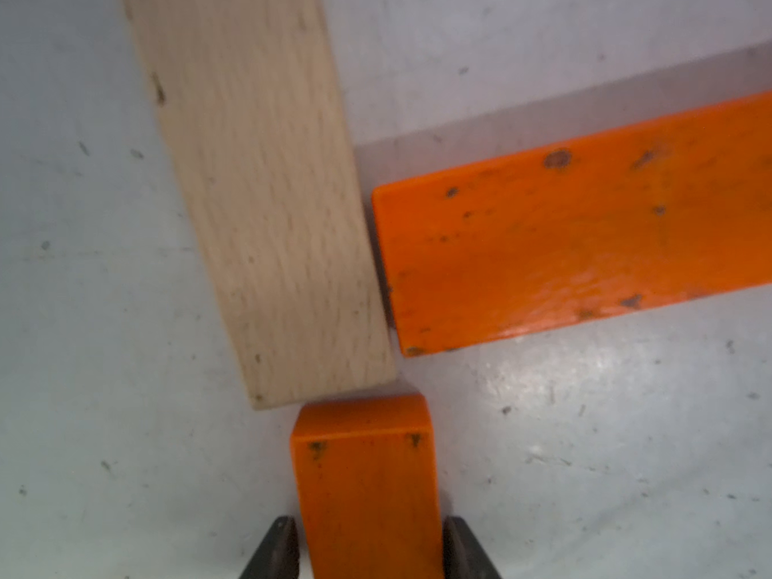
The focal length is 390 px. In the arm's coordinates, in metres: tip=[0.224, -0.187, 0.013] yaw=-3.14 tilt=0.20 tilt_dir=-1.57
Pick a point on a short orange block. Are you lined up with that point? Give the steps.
Short orange block: at (365, 465)
Where the gripper would land: (360, 534)
Offset right in the picture ~ 0.001 m
Offset up in the picture ~ 0.027 m
Picture right, in the arm's axes = (cos(yaw), sin(yaw)) = (cos(-3.14), sin(-3.14)) = (-1.000, -0.002)
Picture up, in the arm's axes = (-sin(yaw), cos(yaw)) = (0.002, -1.000)
Move = offset right * picture right + offset up * picture up = 0.001 * (-1.000, -0.002) + 0.027 * (0.002, -1.000) = (-0.001, -0.027) m
New position = tip + move = (0.224, -0.187) + (-0.001, -0.027) = (0.223, -0.214) m
Length of the move = sqrt((-0.001)**2 + (-0.027)**2) = 0.027 m
Lined up (within 0.02 m)? 0.027 >= 0.02, so no
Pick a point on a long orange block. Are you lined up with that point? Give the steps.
Long orange block: at (636, 220)
Where the gripper would land: (360, 534)
Offset right in the picture ~ 0.045 m
Offset up in the picture ~ 0.071 m
Picture right, in the arm's axes = (cos(yaw), sin(yaw)) = (cos(-3.14), sin(-3.14)) = (-1.000, -0.002)
Picture up, in the arm's axes = (-sin(yaw), cos(yaw)) = (0.002, -1.000)
Move = offset right * picture right + offset up * picture up = 0.045 * (-1.000, -0.002) + 0.071 * (0.002, -1.000) = (-0.045, -0.071) m
New position = tip + move = (0.224, -0.187) + (-0.045, -0.071) = (0.179, -0.258) m
Length of the move = sqrt((-0.045)**2 + (-0.071)**2) = 0.084 m
Lined up (within 0.02 m)? 0.084 >= 0.02, so no
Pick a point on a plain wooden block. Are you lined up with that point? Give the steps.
Plain wooden block: at (268, 198)
Where the gripper would land: (360, 534)
Offset right in the picture ~ -0.014 m
Offset up in the picture ~ 0.074 m
Picture right, in the arm's axes = (cos(yaw), sin(yaw)) = (cos(-3.14), sin(-3.14)) = (-1.000, -0.002)
Picture up, in the arm's axes = (-sin(yaw), cos(yaw)) = (0.002, -1.000)
Move = offset right * picture right + offset up * picture up = -0.014 * (-1.000, -0.002) + 0.074 * (0.002, -1.000) = (0.014, -0.074) m
New position = tip + move = (0.224, -0.187) + (0.014, -0.074) = (0.238, -0.261) m
Length of the move = sqrt(0.014**2 + (-0.074)**2) = 0.075 m
Lined up (within 0.02 m)? 0.075 >= 0.02, so no
